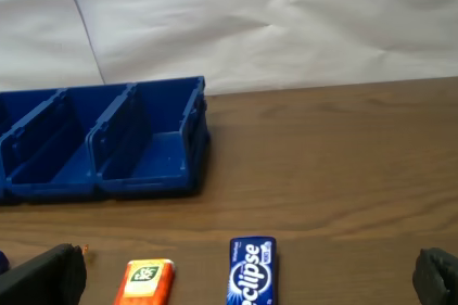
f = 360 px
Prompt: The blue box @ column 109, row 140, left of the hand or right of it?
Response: The blue box @ column 109, row 140? left.

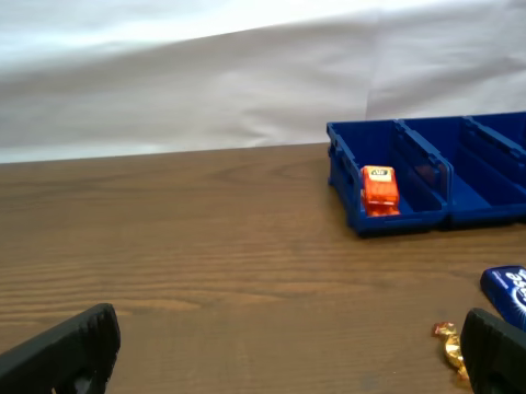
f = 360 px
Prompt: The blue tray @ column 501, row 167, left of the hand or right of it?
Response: The blue tray @ column 501, row 167? right.

